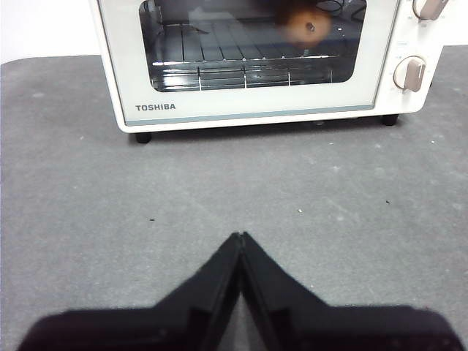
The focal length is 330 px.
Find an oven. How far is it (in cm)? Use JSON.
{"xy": [257, 112], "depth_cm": 38.1}
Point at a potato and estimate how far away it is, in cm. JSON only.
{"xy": [308, 25], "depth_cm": 33.7}
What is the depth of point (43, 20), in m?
0.648
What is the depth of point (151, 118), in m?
0.365
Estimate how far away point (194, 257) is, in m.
0.259
